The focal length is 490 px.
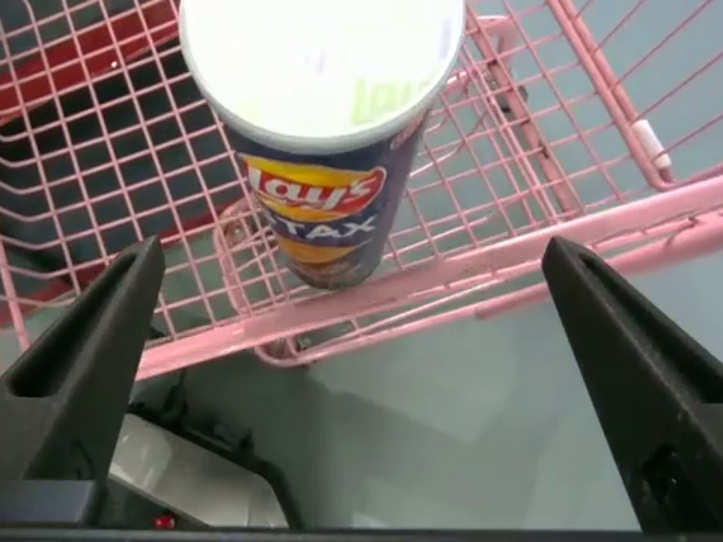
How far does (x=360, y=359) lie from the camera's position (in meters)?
0.832

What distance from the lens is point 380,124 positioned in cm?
11.5

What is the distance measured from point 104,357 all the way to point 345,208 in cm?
9.5

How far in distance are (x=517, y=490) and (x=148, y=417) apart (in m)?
0.583

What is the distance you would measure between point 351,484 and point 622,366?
805 mm

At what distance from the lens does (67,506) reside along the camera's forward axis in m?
0.061

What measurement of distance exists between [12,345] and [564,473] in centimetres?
100.2

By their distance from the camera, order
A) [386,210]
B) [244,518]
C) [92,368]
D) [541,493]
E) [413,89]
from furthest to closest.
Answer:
1. [541,493]
2. [244,518]
3. [386,210]
4. [413,89]
5. [92,368]

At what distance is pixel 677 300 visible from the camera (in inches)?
34.93

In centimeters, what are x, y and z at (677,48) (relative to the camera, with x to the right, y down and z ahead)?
(54.8, -38.9, 92.8)

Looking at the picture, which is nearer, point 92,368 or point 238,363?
point 92,368

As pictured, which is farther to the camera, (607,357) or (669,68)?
(669,68)

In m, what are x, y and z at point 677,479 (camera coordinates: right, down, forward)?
(0.048, 0.032, 0.082)

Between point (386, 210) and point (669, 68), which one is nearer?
point (386, 210)

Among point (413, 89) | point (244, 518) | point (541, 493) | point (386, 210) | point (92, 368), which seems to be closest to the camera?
point (92, 368)

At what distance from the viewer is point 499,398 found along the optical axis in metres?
0.825

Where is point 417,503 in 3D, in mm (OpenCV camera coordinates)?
(89, 378, 815)

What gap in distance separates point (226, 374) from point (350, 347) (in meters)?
0.227

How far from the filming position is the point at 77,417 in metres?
0.078

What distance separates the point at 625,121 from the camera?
1.174 feet

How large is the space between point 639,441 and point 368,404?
0.762 meters

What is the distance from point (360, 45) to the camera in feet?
0.385

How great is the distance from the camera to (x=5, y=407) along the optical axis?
7.2 cm
